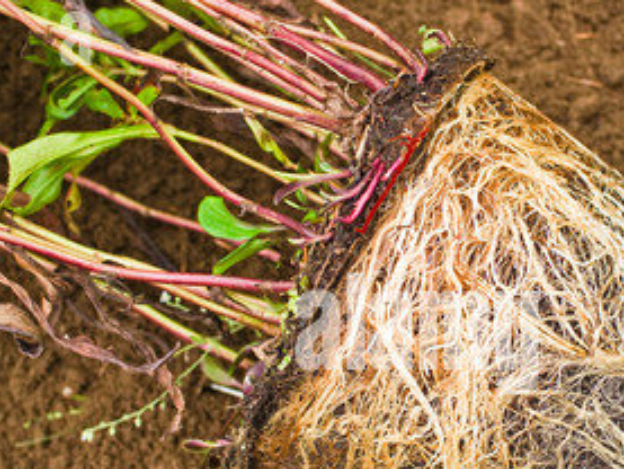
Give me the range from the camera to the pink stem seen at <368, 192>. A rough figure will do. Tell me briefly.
Along the camera's viewing axis, the pink stem seen at <368, 192> is 51 cm out.
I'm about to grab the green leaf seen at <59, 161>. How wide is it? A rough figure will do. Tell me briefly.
Width-wise, the green leaf seen at <59, 161> comes in at 2 cm.
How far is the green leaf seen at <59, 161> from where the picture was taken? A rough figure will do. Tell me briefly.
Along the camera's viewing axis, the green leaf seen at <59, 161> is 55 cm out.
